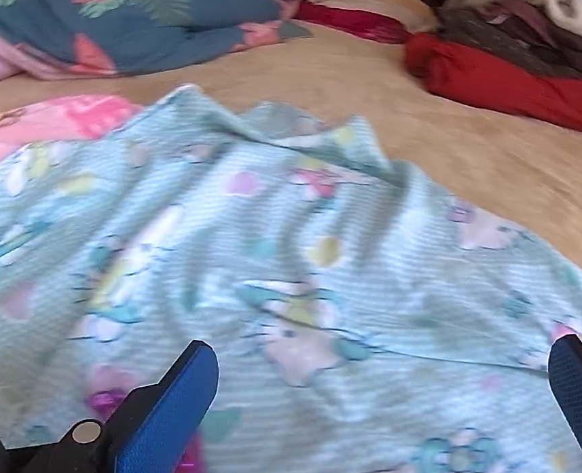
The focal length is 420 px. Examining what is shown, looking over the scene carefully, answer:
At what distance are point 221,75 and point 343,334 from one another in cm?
59.5

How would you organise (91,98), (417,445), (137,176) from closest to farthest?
(417,445)
(137,176)
(91,98)

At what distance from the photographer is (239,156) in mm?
382

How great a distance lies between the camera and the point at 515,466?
0.181 m

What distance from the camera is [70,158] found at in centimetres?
35.0

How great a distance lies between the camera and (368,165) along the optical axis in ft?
1.395

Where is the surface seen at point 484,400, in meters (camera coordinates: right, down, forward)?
(0.112, 0.100, 0.218)

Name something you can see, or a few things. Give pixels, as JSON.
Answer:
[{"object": "shiny purple wrapper", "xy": [185, 469]}]

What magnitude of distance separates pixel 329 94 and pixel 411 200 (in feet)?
1.189

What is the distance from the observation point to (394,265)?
304mm

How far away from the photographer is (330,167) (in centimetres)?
41.2

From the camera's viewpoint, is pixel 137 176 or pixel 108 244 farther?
pixel 137 176

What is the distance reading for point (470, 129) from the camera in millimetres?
580

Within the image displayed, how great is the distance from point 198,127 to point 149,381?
0.307m

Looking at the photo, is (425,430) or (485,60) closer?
(425,430)

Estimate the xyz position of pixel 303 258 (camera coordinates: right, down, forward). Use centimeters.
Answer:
(0.9, 1.6, 30.8)

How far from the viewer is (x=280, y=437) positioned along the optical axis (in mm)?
204

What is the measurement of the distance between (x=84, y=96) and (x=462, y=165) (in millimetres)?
496
